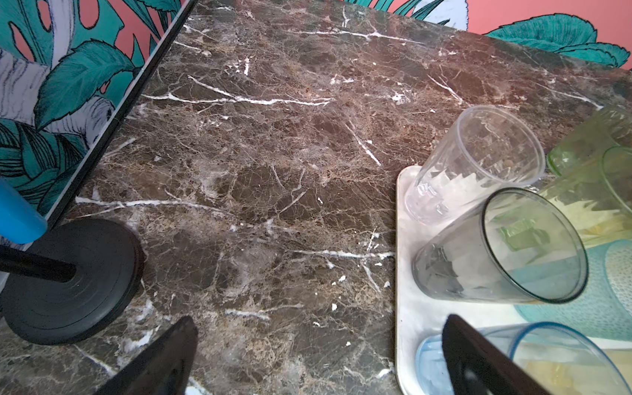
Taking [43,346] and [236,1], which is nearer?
[43,346]

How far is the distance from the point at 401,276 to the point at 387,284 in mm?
20

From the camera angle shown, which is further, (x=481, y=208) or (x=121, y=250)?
(x=121, y=250)

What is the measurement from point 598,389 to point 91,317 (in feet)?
1.319

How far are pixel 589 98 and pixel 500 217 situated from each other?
527mm

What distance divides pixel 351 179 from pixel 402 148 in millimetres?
104

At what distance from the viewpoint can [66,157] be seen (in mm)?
341

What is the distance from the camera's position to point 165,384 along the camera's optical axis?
0.083 meters

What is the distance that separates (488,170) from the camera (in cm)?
27.3

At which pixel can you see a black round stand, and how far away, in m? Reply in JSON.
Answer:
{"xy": [74, 282], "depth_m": 0.250}

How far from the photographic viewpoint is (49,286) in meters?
0.245

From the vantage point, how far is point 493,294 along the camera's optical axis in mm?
200

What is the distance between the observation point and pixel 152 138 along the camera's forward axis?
0.343 m

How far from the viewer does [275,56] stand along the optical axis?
0.437 m

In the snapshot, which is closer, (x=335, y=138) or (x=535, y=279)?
(x=535, y=279)

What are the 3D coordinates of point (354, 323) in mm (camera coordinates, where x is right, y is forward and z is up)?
(43, 286, -132)

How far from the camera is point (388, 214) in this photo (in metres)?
0.344

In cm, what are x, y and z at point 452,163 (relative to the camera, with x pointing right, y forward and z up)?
(12.9, 23.5, 3.1)
